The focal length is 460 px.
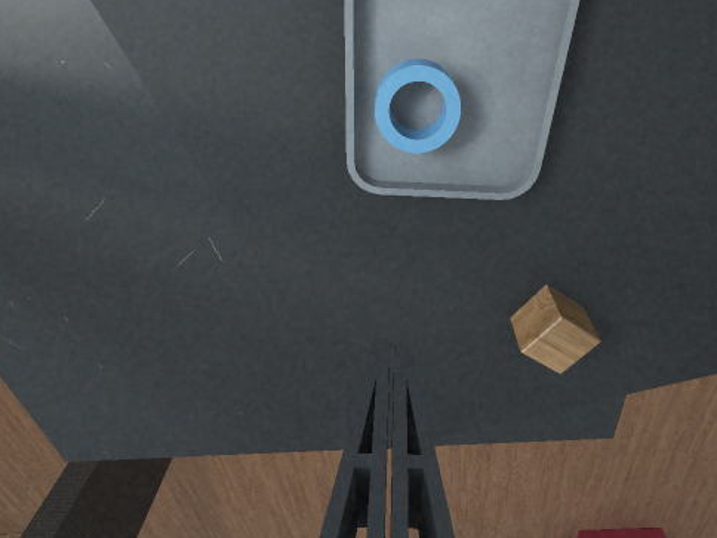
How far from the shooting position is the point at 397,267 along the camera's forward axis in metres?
0.341

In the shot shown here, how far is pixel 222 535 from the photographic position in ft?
6.995

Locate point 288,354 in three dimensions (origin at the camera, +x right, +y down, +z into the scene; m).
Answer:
(-0.058, 0.073, 0.399)

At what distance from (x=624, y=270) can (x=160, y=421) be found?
16.89 inches

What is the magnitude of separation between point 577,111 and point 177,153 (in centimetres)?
24.9

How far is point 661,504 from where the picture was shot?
6.026 ft

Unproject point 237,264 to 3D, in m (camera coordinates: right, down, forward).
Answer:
(-0.087, -0.003, 0.351)

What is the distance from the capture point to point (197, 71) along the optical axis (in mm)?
276

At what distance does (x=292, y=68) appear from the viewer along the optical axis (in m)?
0.270

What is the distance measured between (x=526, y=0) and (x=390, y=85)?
0.275 feet

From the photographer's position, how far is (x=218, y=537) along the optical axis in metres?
2.141

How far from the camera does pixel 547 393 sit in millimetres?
406

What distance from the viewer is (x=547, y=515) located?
192.0 cm

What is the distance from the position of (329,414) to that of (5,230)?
0.944 ft

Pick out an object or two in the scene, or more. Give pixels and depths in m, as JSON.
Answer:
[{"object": "block", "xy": [554, 329], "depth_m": 0.313}, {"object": "tray", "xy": [473, 33], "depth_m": 0.248}]
